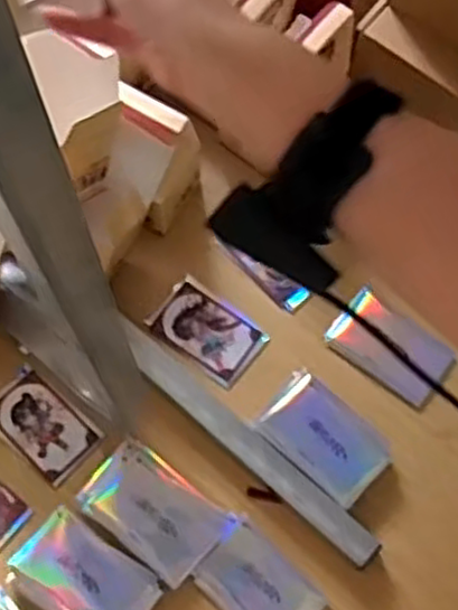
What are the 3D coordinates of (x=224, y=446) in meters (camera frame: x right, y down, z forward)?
(-0.004, 0.115, 0.638)

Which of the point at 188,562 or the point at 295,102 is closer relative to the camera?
the point at 295,102

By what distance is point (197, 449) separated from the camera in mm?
646

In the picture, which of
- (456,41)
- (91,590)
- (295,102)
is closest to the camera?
(295,102)

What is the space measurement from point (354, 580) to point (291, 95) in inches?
15.91

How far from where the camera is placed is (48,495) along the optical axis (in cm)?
63.9

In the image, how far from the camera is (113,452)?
643mm

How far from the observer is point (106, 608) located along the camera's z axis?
596 mm

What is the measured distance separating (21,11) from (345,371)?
37.6cm

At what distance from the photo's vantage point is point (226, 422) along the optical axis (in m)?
0.635

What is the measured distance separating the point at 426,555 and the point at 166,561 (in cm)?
20.9

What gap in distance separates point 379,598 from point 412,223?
1.213 ft

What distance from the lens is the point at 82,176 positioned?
1.983 ft

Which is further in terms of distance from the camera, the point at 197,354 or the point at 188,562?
the point at 197,354

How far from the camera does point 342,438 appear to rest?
63.8 centimetres

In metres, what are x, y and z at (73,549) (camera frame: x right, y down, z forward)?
(-0.120, 0.188, 0.602)

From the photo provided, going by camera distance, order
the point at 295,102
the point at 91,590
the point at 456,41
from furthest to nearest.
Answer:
1. the point at 456,41
2. the point at 91,590
3. the point at 295,102

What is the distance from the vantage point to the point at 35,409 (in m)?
0.661

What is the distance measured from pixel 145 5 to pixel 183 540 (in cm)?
40.5

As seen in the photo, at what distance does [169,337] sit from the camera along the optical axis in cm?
68.6

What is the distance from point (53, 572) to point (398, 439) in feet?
0.966

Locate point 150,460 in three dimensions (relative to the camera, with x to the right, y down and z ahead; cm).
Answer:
(-6.3, 12.6, 63.5)

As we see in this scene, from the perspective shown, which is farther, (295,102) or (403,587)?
(403,587)
